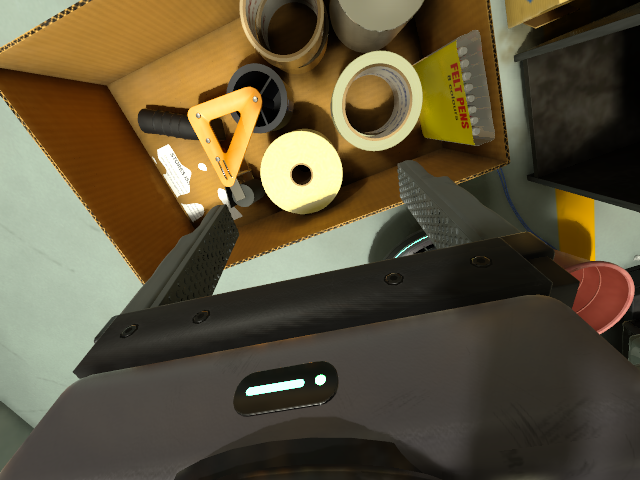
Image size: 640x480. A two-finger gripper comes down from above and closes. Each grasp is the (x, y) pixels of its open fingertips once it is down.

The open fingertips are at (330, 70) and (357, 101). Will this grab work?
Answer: Yes

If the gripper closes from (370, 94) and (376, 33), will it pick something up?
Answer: No

